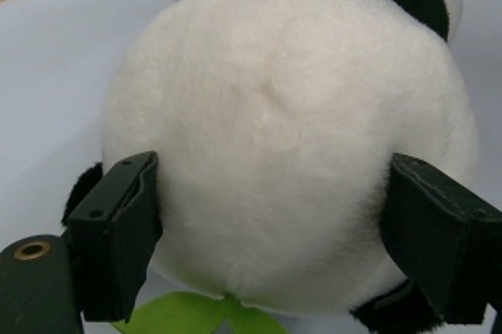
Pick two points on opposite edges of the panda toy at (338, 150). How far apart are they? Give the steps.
Physical size ≈ 11.7 cm
Opposite edges: (104, 150), (474, 150)
Size in pixels = 474 − 104 = 370 px
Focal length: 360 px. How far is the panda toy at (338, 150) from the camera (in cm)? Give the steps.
Distance = focal length × physical size ÷ size in pixels = 360 × 11.7 ÷ 370 = 11.4 cm
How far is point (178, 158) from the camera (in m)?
0.099
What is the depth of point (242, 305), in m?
0.123
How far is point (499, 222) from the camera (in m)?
0.063
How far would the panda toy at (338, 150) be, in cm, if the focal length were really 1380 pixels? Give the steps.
Distance = focal length × physical size ÷ size in pixels = 1380 × 11.7 ÷ 370 = 43.6 cm
